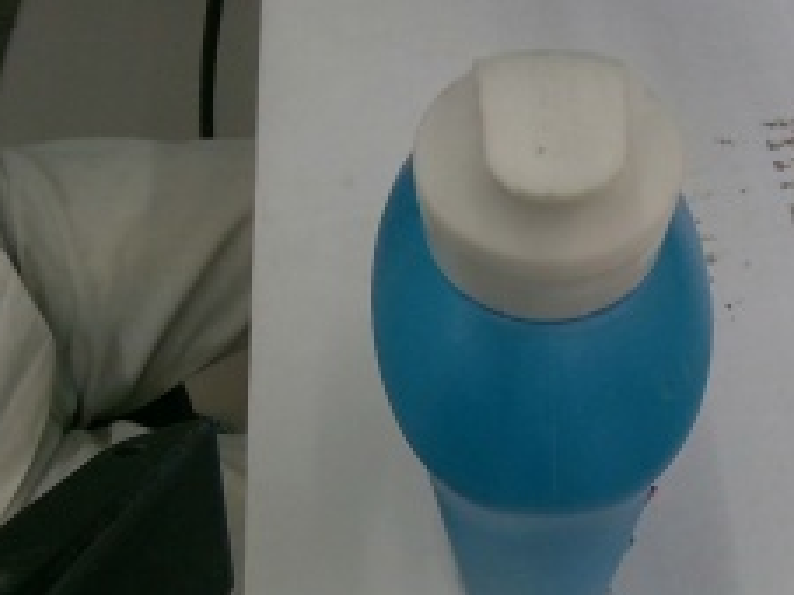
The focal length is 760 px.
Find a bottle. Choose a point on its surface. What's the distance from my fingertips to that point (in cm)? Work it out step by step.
Where the fingertips would meet: at (566, 448), depth ≈ 11.2 cm
Bottle: at (540, 278), depth ≈ 8.7 cm
Ahead = object depth − fingertip depth = 8.7 − 11.2 = -2.5 cm
Right of the fingertips ≈ -0.5 cm
Down from the fingertips ≈ -2.1 cm
Straight-line distance = √(ahead² + right² + down²) = √((-2.5)² + (-0.5)² + (-2.1)²) = 3.3 cm
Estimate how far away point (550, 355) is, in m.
0.099
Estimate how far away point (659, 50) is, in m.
0.354
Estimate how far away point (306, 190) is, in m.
0.324
